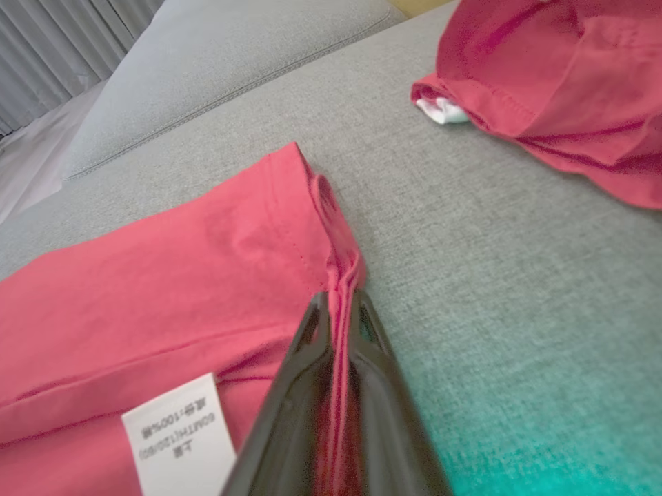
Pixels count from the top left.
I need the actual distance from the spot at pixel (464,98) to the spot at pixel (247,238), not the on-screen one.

approximately 99 millimetres

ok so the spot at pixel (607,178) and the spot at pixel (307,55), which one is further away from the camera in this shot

the spot at pixel (307,55)

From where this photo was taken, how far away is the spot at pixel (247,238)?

approximately 120 millimetres

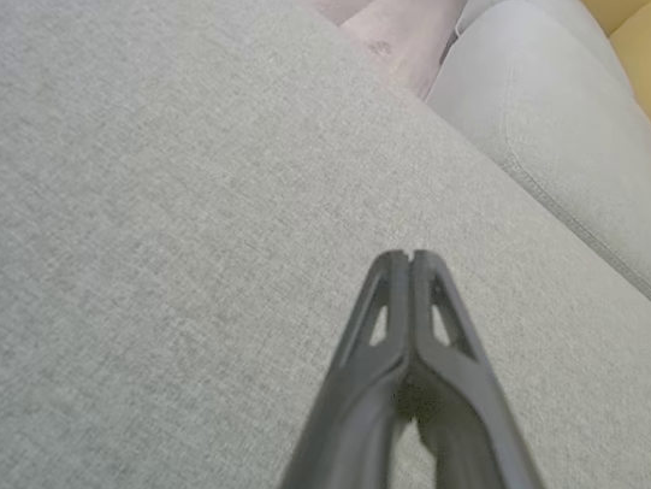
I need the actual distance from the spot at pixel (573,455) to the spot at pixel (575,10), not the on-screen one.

approximately 2163 millimetres

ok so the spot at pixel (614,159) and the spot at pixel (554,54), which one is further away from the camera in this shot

the spot at pixel (554,54)

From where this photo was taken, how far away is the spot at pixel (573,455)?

approximately 256 millimetres

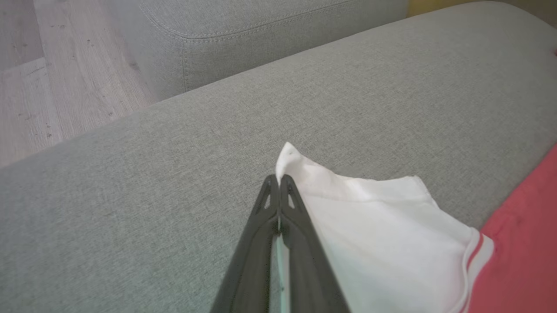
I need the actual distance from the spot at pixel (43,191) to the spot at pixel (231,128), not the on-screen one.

approximately 149 millimetres

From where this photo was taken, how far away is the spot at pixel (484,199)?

approximately 173 millimetres

